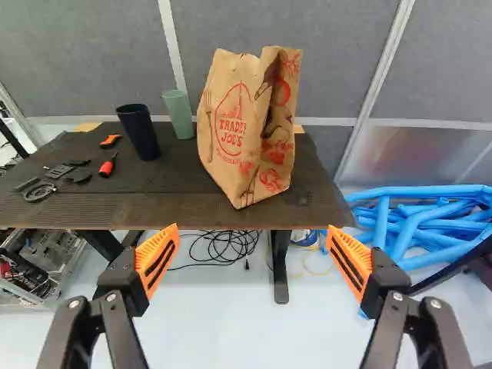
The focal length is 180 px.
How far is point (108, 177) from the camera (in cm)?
56.5
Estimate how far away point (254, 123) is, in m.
0.350
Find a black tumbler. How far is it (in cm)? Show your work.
Position in the image: (138, 131)
Edge pixels: (129, 136), (153, 126)
Span in the image = sqrt((153 - 129)**2 + (136 - 126)**2) = 26 px
Physical span ~ 7.8 cm
Depth = focal length * physical span / span in the image = 180 * 7.8 / 26 = 54.0 cm
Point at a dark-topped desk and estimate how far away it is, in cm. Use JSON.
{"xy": [101, 207], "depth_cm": 47.1}
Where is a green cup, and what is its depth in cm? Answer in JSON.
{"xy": [179, 115], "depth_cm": 68.8}
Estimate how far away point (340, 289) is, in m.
0.936
